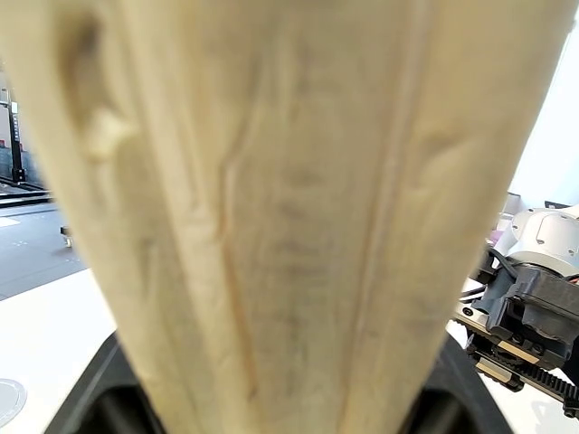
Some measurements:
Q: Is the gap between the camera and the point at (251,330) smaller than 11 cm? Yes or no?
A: Yes
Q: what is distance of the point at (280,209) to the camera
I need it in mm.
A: I'd say 45 mm.
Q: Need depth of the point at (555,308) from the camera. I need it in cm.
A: 13.9 cm from the camera.
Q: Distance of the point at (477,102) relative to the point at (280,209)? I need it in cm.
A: Best guess: 3.2 cm.
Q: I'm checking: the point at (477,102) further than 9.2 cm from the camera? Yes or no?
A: No
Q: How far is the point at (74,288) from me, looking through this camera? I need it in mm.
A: Close to 368 mm.
